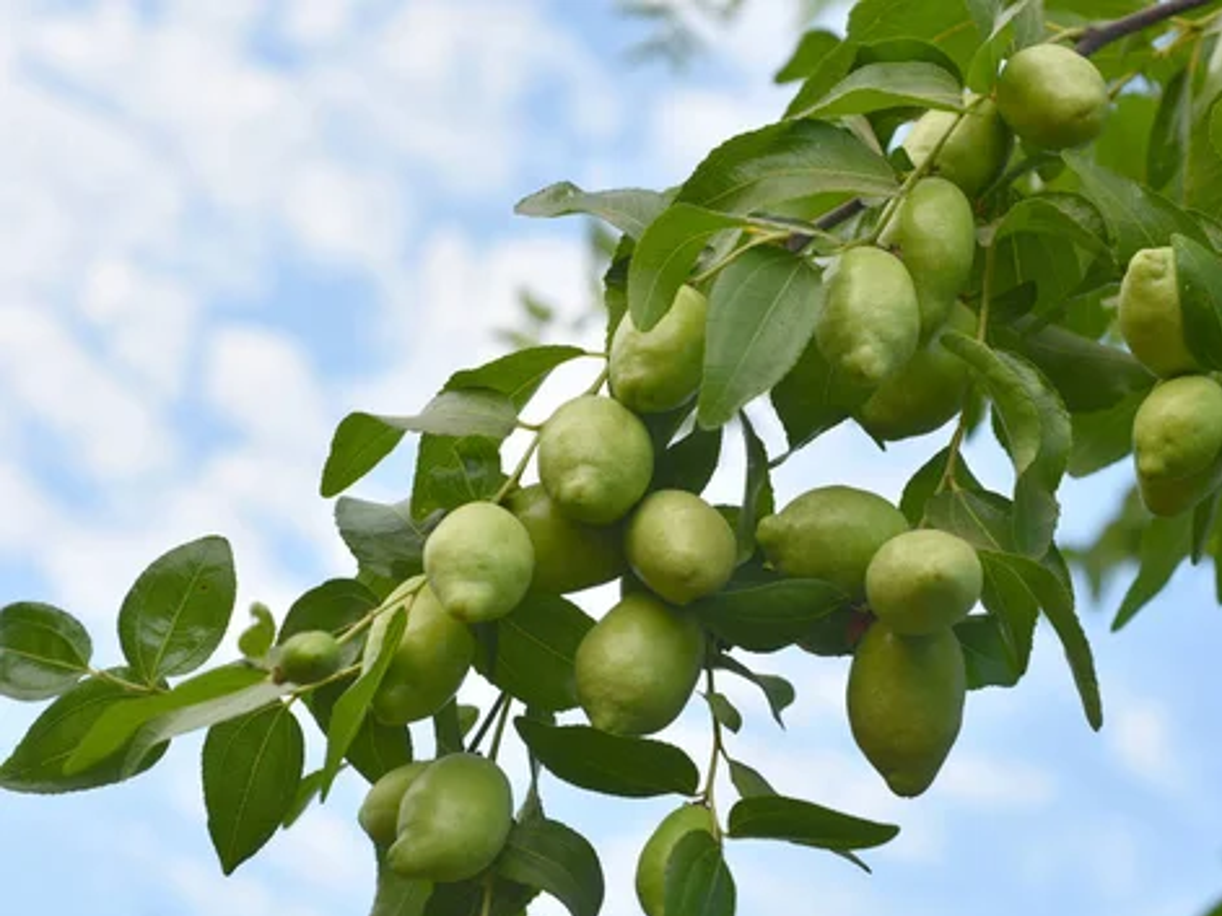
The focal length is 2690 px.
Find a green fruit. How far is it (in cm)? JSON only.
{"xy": [906, 704], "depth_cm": 49.6}
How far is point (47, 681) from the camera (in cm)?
54.3
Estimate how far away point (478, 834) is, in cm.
50.3
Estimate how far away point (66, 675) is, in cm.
54.5
